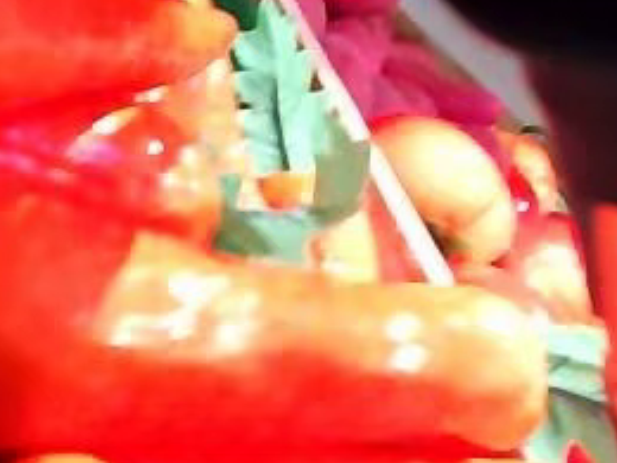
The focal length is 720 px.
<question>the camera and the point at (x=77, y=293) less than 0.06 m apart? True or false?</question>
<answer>false</answer>
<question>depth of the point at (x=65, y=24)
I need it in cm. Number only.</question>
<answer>10.4</answer>
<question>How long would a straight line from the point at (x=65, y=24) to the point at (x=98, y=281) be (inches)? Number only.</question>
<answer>1.6</answer>
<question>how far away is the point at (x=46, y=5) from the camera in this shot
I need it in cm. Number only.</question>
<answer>10.1</answer>
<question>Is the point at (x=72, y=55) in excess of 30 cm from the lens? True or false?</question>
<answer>false</answer>
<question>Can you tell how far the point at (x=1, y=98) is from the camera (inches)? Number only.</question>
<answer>3.9</answer>
